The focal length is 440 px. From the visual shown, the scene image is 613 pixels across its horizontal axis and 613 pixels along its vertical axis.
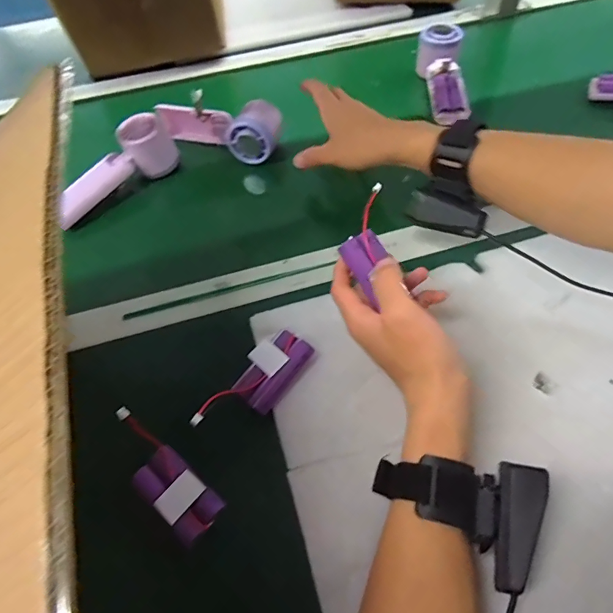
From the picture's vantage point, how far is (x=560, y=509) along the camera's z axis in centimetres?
29.7

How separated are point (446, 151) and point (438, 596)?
32.1 centimetres

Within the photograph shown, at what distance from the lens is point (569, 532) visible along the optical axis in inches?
11.40

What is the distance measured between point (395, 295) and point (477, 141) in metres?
0.169

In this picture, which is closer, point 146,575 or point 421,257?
point 146,575

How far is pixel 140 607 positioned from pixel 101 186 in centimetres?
40.9

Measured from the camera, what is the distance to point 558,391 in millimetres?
349

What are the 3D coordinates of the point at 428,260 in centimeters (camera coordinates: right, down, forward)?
(12.1, -4.6, 44.0)

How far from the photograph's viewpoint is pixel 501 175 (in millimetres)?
356

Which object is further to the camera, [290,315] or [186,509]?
[290,315]

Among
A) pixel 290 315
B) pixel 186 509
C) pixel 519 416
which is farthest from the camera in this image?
pixel 290 315

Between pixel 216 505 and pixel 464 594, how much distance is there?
165mm

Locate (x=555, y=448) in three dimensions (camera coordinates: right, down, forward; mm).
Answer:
(182, 103, 325)

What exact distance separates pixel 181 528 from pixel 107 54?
0.658 m

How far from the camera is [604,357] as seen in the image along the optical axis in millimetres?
359

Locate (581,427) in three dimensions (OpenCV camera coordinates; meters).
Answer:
(0.205, 0.090, 0.331)

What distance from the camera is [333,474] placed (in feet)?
1.028

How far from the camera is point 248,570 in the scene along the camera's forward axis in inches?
17.55

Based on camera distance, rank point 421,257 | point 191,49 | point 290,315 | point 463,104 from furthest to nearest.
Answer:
point 191,49 > point 463,104 > point 421,257 > point 290,315

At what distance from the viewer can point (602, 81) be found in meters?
0.575

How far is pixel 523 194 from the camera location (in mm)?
350

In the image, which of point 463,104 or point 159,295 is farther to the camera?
point 463,104

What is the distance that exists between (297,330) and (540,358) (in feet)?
0.667
